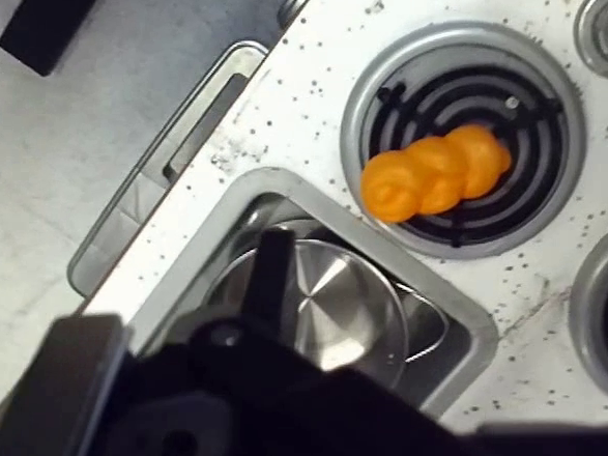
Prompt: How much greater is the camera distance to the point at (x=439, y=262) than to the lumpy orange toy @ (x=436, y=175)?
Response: ~0.061 meters

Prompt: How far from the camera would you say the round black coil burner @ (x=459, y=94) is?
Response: ~0.396 meters

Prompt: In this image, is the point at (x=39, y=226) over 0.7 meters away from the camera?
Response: Yes

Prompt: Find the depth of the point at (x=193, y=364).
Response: ~0.112 meters

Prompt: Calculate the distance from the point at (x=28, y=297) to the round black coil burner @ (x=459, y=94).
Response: ~0.917 meters

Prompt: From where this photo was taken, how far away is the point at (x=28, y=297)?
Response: ~1.159 meters

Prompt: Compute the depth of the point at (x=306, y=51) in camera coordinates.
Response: ~0.408 meters

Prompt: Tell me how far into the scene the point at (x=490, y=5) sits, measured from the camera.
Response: ~0.390 meters

